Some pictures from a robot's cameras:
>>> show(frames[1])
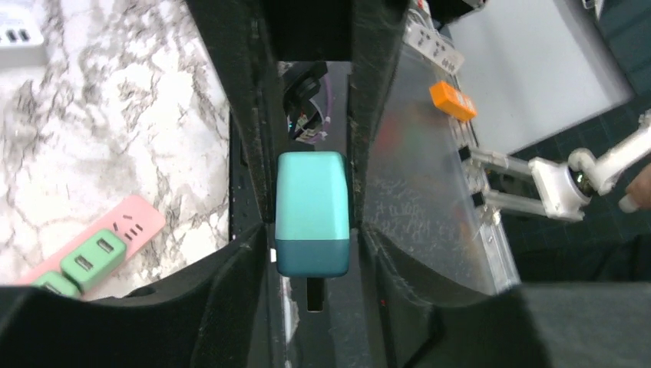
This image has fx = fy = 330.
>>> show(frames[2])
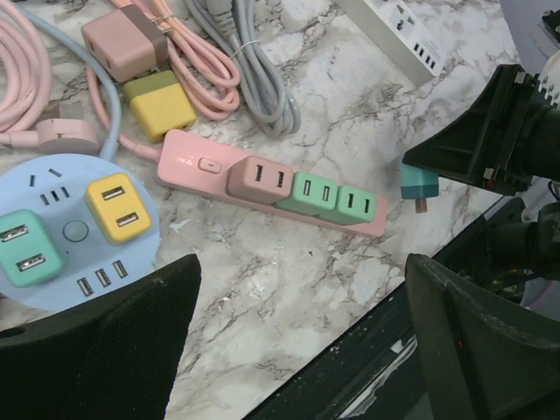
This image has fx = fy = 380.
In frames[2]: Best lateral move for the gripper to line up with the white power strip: right.
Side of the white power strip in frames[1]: left.
